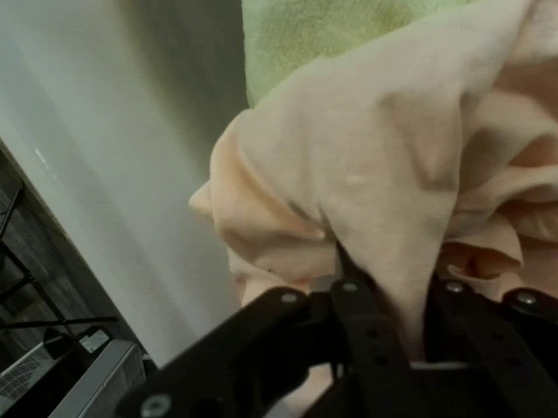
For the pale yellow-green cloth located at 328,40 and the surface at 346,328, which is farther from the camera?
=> pale yellow-green cloth located at 328,40
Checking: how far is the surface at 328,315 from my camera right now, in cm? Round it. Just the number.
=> 12
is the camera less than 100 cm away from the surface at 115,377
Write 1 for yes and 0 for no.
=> 0
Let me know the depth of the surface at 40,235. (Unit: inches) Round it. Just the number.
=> 69
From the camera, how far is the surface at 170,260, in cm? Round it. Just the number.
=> 24
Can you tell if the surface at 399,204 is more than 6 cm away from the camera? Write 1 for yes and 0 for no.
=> 1
